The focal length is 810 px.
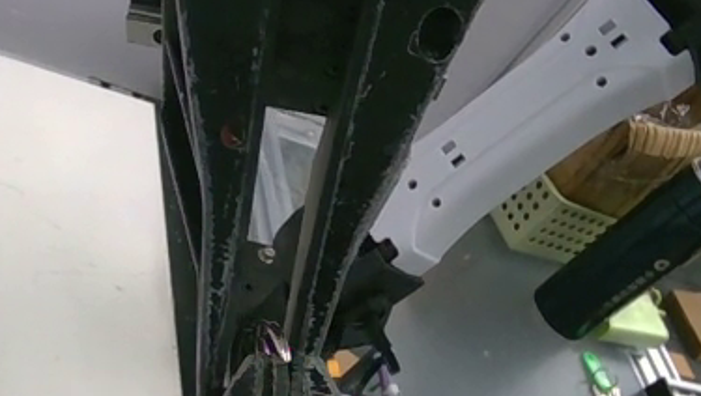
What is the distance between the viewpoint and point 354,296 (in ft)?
1.661

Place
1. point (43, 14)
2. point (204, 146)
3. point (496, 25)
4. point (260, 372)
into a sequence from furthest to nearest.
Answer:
1. point (496, 25)
2. point (43, 14)
3. point (204, 146)
4. point (260, 372)

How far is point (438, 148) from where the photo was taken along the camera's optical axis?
495 millimetres

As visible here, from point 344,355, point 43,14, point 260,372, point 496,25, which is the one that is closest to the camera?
point 260,372

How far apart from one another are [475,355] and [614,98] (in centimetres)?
33.6

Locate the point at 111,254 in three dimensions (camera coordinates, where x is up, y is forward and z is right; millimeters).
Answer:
(-40, 561, -169)

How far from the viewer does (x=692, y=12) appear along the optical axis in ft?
1.455

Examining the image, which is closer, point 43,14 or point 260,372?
point 260,372

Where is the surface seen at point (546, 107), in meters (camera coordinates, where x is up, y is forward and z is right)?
(0.050, 0.473, 0.110)

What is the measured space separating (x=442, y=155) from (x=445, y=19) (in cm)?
35.2

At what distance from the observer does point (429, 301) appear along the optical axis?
743mm

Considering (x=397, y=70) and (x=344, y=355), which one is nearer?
(x=397, y=70)

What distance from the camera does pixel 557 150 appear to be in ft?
1.586

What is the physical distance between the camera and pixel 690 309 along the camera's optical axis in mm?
3048

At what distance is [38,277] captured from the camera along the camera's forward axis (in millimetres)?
512

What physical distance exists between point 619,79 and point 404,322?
0.318m

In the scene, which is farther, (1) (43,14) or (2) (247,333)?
(1) (43,14)

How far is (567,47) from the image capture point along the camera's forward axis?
476mm

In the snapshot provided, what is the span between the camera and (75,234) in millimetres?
555

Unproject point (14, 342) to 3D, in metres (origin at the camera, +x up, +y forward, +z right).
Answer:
(-0.087, 0.470, -0.202)

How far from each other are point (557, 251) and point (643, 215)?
142 millimetres

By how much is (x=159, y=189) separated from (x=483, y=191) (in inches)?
10.70

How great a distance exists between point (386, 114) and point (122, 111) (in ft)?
1.851
